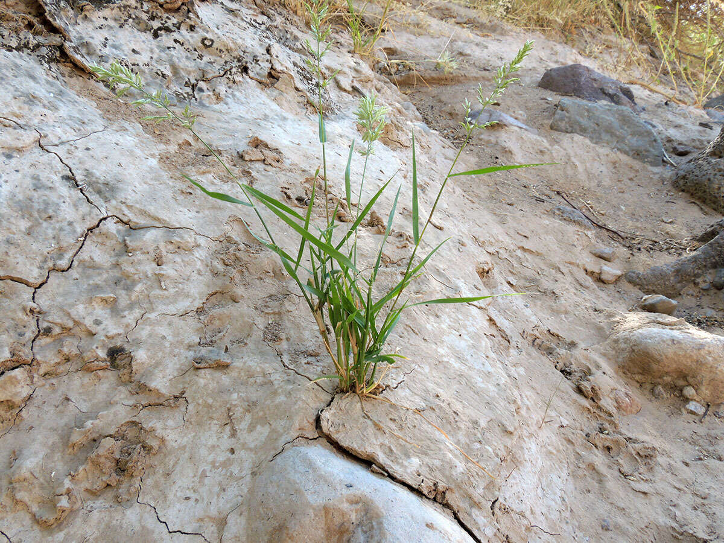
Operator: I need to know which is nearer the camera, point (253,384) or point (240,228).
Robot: point (253,384)
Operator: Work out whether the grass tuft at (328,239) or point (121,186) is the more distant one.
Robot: point (121,186)
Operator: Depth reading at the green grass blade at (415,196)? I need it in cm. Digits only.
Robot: 52.4
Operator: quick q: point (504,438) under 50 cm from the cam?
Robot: No.
